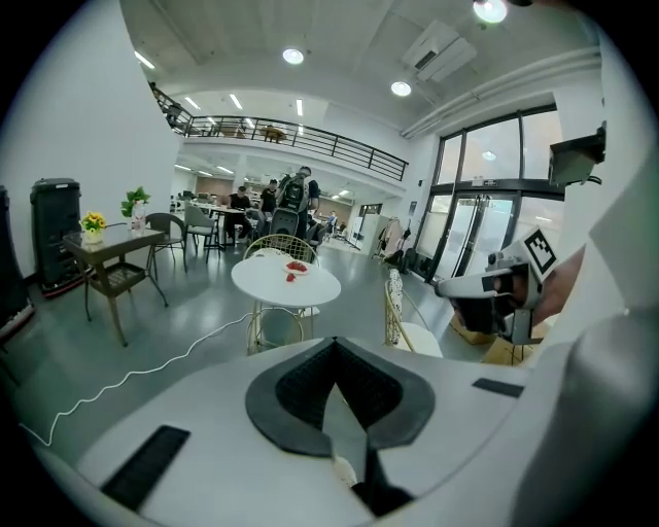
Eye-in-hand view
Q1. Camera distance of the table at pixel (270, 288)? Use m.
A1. 0.56 meters

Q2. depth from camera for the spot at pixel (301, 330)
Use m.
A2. 1.27 meters

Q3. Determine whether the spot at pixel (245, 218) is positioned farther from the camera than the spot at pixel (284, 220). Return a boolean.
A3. true

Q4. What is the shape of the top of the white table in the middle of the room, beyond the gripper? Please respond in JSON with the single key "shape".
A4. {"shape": "round"}

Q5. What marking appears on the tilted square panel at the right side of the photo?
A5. The panel bears a black-and-white blocky pattern resembling a fiducial marker.

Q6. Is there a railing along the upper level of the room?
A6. Yes, a dark railing runs along the upper level.

